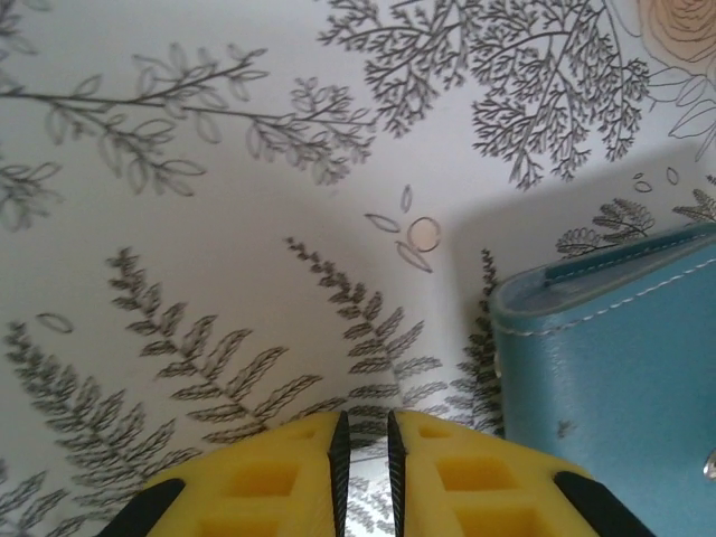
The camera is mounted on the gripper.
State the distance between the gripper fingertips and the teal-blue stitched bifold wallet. ~0.050 m.
